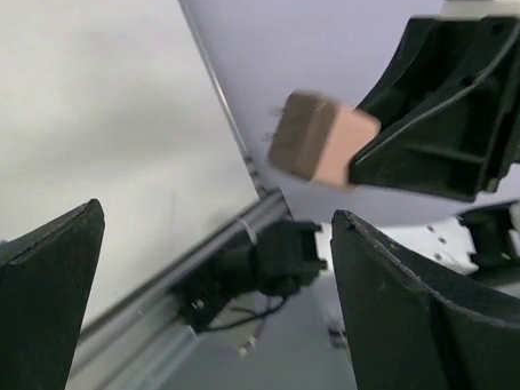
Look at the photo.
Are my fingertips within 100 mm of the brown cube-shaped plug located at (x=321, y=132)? yep
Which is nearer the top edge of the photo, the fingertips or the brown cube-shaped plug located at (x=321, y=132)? the brown cube-shaped plug located at (x=321, y=132)
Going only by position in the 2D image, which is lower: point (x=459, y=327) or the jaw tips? point (x=459, y=327)
